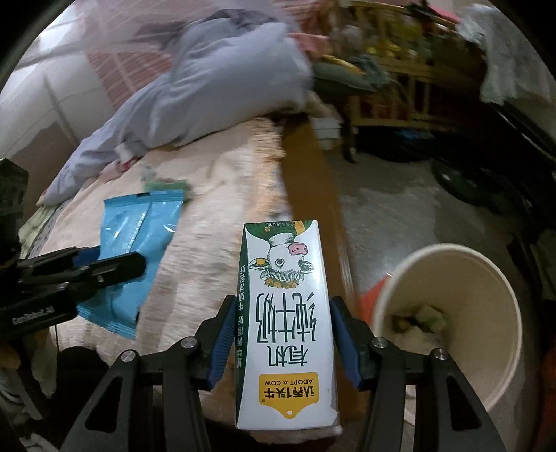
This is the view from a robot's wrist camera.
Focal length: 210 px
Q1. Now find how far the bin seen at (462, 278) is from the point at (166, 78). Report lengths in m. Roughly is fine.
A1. 0.79

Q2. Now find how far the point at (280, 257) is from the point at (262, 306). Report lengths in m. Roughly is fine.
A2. 0.03

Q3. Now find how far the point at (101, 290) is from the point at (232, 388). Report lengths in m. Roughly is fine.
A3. 0.12

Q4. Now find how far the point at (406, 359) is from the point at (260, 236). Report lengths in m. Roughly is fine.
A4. 0.10

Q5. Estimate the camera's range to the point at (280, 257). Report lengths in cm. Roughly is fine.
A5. 11

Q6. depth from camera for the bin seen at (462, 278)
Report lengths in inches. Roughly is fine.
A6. 10

